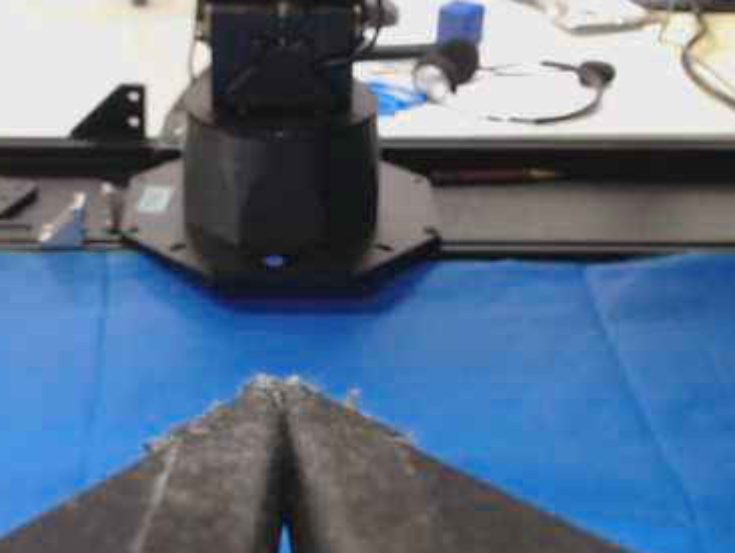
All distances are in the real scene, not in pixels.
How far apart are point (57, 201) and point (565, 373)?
1.158 ft

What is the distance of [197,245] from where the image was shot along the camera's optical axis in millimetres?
747

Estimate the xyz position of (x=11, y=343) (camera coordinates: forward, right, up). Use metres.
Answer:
(0.693, -0.193, -0.036)

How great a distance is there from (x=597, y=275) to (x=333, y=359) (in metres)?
0.187

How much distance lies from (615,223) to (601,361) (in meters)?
0.162

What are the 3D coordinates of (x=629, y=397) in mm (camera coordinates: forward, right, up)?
(672, 133, -62)

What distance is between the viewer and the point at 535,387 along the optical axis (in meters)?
0.675

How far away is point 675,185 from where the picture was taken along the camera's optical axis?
899mm

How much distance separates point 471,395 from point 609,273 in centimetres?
16.6

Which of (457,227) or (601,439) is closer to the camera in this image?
(601,439)

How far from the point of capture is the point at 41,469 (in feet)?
1.963

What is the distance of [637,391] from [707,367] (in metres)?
0.048

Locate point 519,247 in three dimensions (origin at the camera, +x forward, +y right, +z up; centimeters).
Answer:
(80.3, 9.2, 1.7)

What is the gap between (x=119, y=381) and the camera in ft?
2.165

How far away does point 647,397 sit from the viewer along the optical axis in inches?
26.48

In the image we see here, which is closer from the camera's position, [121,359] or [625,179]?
[121,359]

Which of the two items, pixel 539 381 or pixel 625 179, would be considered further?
pixel 625 179

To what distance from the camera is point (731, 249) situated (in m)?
0.825

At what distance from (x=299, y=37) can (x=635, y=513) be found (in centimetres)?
28.8

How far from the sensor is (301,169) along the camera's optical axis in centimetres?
70.7

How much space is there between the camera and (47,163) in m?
0.875
